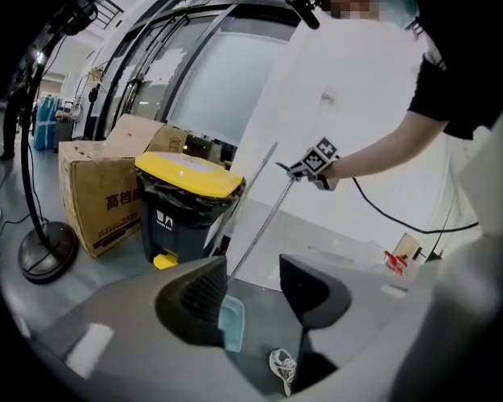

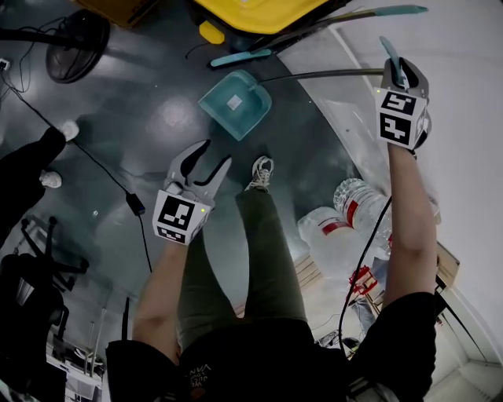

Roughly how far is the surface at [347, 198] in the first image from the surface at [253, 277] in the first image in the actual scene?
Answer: 0.751 m
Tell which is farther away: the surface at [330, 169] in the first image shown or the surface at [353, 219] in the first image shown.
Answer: the surface at [353, 219] in the first image shown
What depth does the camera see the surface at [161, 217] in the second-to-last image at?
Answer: 0.390 m
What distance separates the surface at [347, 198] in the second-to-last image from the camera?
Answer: 0.652 m
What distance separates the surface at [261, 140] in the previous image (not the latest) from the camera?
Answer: 0.611 m
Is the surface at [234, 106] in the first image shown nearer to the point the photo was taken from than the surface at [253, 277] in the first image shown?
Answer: no
